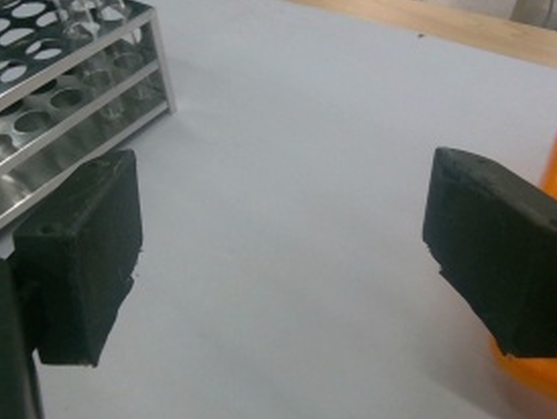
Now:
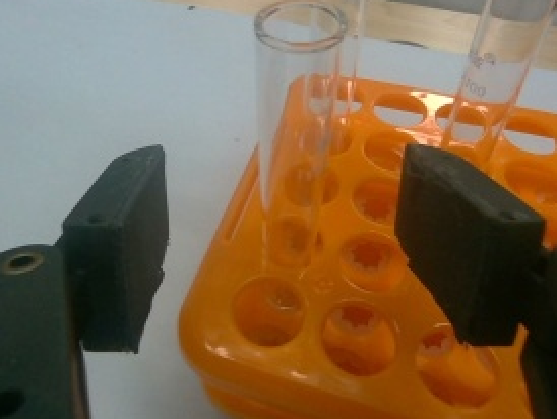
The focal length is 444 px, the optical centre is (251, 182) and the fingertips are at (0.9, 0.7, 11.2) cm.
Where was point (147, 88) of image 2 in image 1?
[392, 105]
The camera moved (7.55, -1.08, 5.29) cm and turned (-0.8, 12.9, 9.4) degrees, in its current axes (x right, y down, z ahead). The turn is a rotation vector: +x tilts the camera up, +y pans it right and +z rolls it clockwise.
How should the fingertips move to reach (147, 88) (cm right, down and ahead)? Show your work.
Match in image 1: (392, 105)
Lens distortion: small
Without the rotation = (392, 105) rotated by (0.8, -12.9, -9.4) degrees = (274, 89)
Shift in x = 274 - 147 = 127 px
Pixels from centre = 274 - 251 = 23 px
Depth = (focal length * move right - pixels from centre * move ahead) / shift = (444 * 7.55 - 23 * 5.29) / 127 = (3352.2 - 121.67) / 127 = 3230.53 / 127 = 25.4 cm
Right of the camera = (x - centre x) * depth / focal length = (147 - 251) * 25.4 / 444 = -5.9 cm
Down from the camera = (y - centre y) * depth / focal length = (88 - 182) * 25.4 / 444 = -5.4 cm
Offset = (right, down, depth) - fingertips = (-5.9, -5.4, 25.4) - (0.9, 0.7, 11.2) = (-6.8, -6.1, 14.2) cm
Would the fingertips close on that exact spot? no
